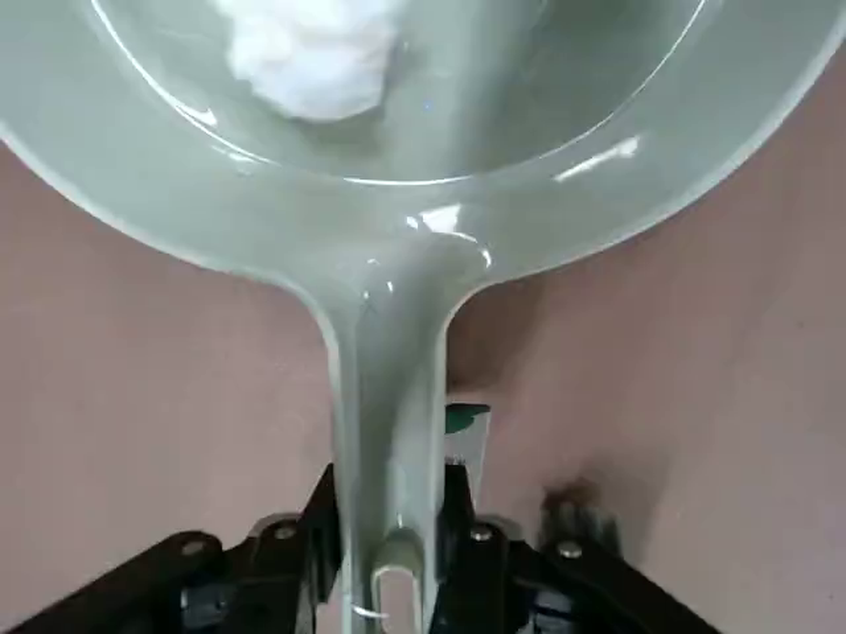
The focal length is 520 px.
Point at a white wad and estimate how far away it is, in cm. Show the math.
Pixel: (315, 53)
Endpoints: (228, 61), (389, 61)
Span in the image = 389 - 228 = 161 px
Physical span ≈ 5.0 cm
Distance from the camera = focal length × physical span / span in the image = 520 × 5.0 / 161 = 16.1 cm
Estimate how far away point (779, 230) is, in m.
0.177
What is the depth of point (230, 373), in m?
0.210
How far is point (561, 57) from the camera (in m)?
0.155
